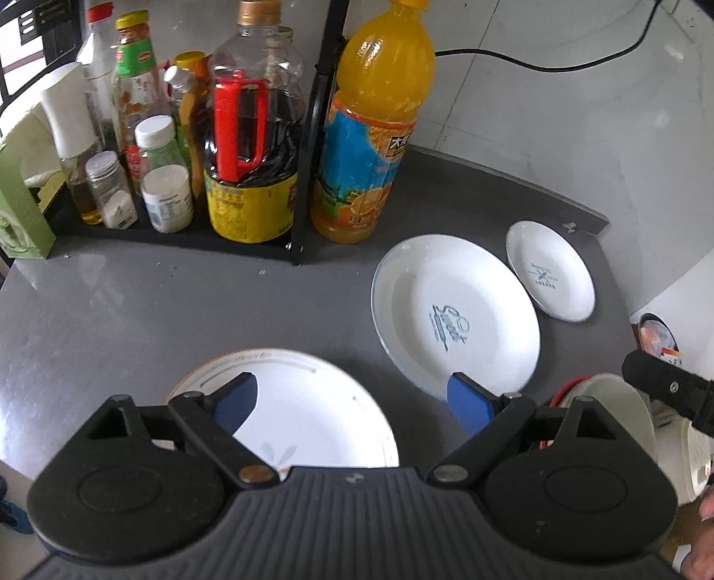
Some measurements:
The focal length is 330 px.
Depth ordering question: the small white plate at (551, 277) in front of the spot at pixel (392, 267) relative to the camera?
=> No.
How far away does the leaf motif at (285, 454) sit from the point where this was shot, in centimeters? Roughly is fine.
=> Estimated at 26 cm.
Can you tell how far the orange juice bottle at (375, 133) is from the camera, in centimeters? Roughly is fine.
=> The camera is 26 cm from the orange juice bottle at (375, 133).
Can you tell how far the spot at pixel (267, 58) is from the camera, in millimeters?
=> Maybe 209 mm.
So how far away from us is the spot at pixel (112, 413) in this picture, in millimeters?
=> Roughly 75 mm.
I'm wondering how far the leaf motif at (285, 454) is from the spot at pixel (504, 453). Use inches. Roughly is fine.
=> I get 9 in.
